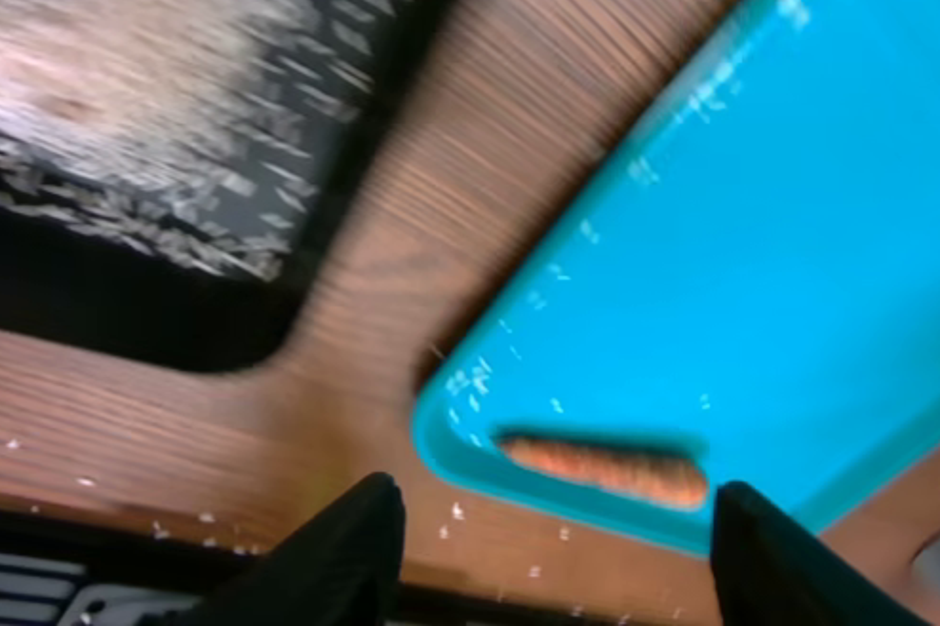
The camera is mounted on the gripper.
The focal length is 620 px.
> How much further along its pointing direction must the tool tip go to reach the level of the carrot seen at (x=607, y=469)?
~7 in
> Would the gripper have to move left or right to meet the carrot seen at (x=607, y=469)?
right
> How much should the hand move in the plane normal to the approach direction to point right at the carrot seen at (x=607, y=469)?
1 in to the right, 6 in down
